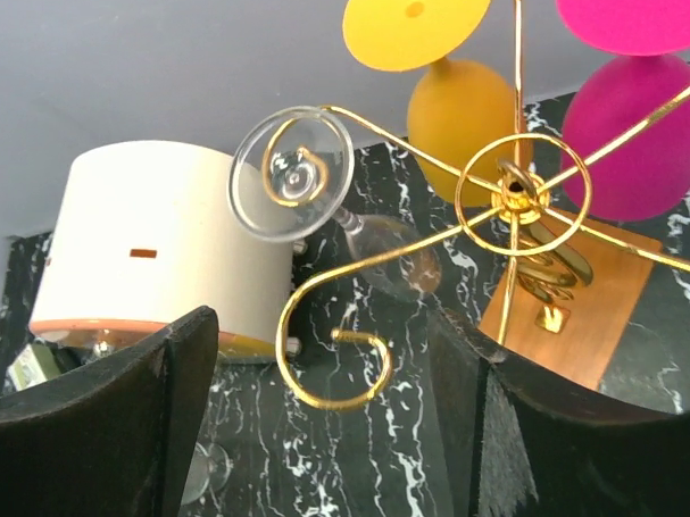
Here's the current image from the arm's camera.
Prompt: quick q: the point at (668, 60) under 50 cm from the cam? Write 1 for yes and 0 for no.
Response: 1

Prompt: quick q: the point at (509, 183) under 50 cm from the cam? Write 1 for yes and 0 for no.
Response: 1

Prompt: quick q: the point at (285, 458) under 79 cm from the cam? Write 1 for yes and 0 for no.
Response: 1

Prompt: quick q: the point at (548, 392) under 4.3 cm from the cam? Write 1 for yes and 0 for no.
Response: 0

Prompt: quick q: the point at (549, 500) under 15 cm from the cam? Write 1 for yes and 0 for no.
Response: 1

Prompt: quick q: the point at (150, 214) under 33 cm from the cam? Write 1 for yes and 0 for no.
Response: 0

